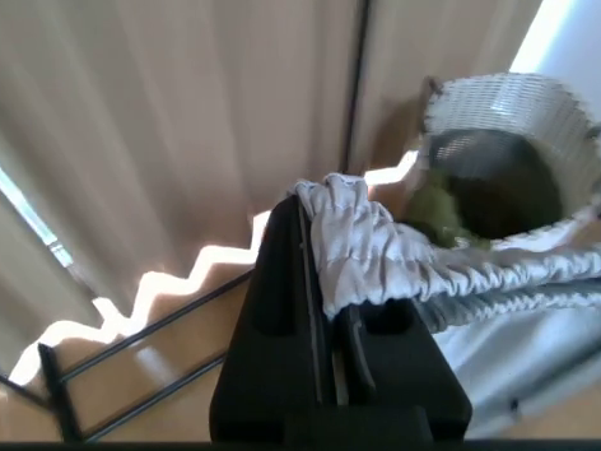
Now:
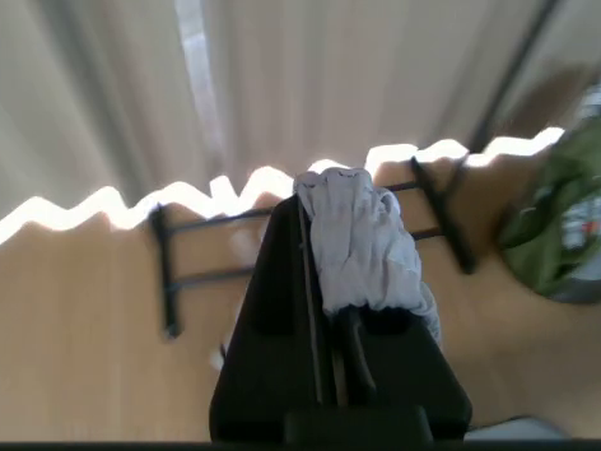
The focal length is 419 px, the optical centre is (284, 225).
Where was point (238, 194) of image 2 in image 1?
[128, 314]
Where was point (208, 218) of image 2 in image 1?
[107, 344]
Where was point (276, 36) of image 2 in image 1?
[109, 163]
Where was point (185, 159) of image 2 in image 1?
[58, 299]
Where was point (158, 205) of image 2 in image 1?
[45, 351]
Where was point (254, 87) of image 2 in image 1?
[105, 212]
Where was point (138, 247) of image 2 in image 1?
[33, 408]
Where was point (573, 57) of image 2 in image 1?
[402, 94]
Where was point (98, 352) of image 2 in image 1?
out of view
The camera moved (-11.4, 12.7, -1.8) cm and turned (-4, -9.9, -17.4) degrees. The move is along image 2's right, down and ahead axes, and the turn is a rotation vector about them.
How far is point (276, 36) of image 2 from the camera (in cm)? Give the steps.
Same point in image 1: (109, 163)
Lens distortion: small
With the camera's turn undone = (109, 163) rotated by (4, 9.9, 17.4) degrees = (215, 100)
Shift in y = 100 - 36 = 64 px
Pixels from centre = 100 - 225 = -125 px
Depth = (focal length * move down - pixels from centre * move ahead) / shift = (419 * 12.7 - (-125) * (-1.8)) / 64 = (5321.3 - 225) / 64 = 5096.3 / 64 = 79.6 cm
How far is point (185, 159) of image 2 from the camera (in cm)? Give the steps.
Same point in image 1: (58, 299)
Lens distortion: small
With the camera's turn undone = (58, 299) rotated by (4, 9.9, 17.4) degrees = (138, 210)
Shift in y = 210 - 159 = 51 px
Pixels from centre = 210 - 225 = -15 px
Depth = (focal length * move down - pixels from centre * move ahead) / shift = (419 * 12.7 - (-15) * (-1.8)) / 51 = (5321.3 - 27) / 51 = 5294.3 / 51 = 103.8 cm
